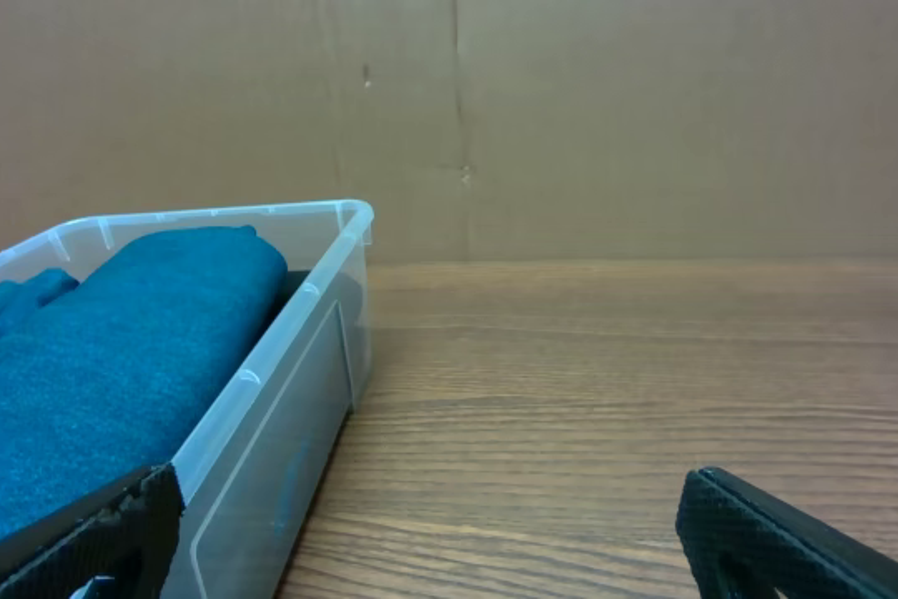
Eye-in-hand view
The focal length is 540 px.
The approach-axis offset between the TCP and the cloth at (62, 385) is 0.122 m.
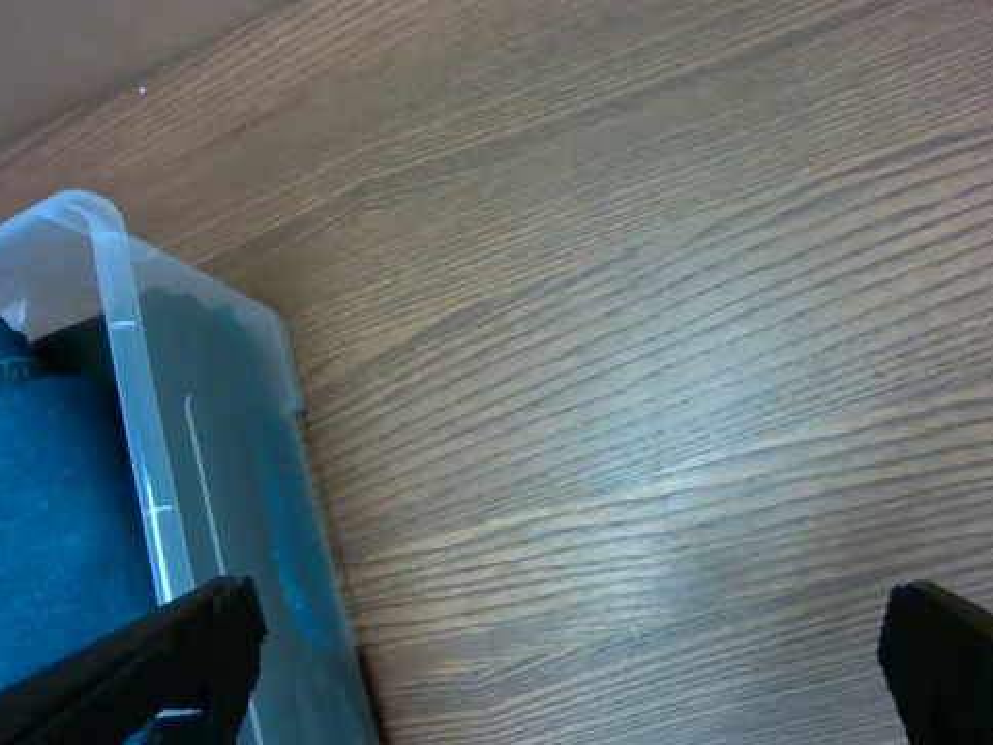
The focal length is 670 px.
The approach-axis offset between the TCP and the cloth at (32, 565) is 0.140 m.
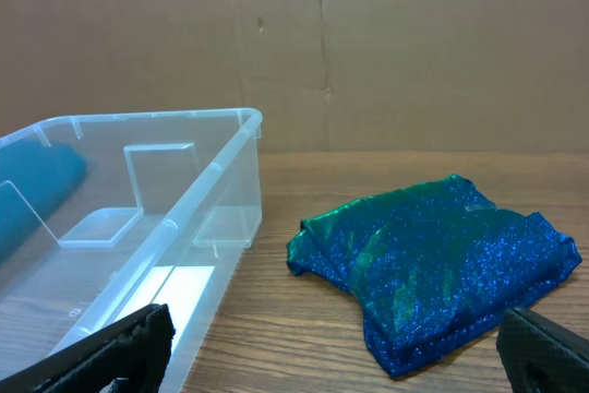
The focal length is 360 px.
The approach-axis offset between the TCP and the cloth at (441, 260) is 0.182 m.
